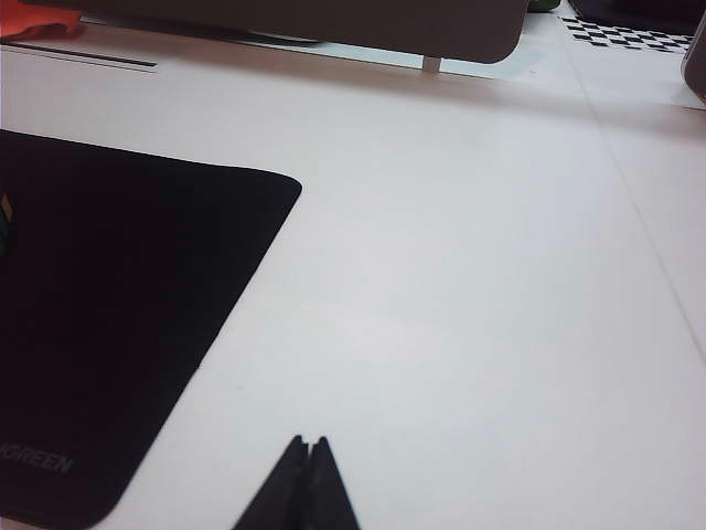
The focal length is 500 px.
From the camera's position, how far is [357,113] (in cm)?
53.9

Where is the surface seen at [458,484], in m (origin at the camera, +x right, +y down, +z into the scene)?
(0.043, 0.095, 0.217)

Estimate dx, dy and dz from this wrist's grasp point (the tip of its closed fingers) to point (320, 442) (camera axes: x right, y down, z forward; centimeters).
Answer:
(-0.8, 4.1, 12.5)

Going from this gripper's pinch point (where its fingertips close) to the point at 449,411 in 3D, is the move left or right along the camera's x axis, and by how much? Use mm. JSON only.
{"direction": "right", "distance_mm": 53}

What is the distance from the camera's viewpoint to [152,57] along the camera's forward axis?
24.48 inches

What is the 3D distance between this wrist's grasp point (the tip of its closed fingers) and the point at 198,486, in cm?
13.6

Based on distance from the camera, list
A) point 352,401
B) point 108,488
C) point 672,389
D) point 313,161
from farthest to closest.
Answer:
point 313,161 > point 672,389 > point 352,401 > point 108,488

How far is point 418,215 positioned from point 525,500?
222 mm

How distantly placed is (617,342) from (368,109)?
360mm

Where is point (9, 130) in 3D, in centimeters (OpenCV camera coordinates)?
(-30.5, -11.5, 43.7)

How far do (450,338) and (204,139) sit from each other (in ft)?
0.993

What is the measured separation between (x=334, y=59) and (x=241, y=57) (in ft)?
0.407

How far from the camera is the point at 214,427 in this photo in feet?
0.749

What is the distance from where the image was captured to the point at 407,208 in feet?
1.293

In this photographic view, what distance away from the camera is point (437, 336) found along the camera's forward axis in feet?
0.939

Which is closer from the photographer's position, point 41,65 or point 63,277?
point 63,277

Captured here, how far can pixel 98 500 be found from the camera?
0.640 ft

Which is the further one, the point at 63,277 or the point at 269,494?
the point at 63,277

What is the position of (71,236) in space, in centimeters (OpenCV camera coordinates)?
(-18.6, -1.7, 32.5)

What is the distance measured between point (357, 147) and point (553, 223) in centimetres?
18.9

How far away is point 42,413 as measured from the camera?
22.3cm

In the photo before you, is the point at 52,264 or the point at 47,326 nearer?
the point at 47,326

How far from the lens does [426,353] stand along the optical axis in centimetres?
27.5

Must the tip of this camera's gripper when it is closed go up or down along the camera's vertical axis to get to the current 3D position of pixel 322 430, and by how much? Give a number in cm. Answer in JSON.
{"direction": "down", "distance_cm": 4.0}

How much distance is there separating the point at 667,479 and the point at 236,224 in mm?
286

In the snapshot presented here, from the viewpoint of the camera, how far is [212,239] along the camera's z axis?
337 millimetres

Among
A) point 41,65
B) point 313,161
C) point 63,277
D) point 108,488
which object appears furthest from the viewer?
point 41,65
